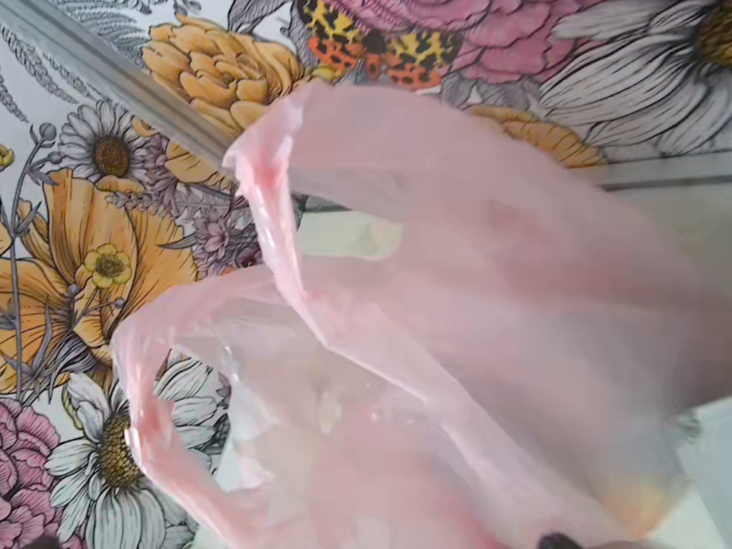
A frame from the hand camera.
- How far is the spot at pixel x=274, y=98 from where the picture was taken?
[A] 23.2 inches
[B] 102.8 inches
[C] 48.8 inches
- [A]
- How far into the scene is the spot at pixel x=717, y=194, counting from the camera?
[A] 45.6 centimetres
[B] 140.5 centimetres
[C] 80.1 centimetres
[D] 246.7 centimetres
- [A]
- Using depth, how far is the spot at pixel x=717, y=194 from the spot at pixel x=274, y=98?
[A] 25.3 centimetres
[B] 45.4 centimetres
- [B]
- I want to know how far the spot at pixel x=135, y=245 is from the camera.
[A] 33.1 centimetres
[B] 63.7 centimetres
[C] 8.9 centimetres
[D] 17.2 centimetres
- [B]
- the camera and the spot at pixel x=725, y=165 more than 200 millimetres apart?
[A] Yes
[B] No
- [A]
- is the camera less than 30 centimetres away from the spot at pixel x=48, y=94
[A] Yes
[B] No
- [B]
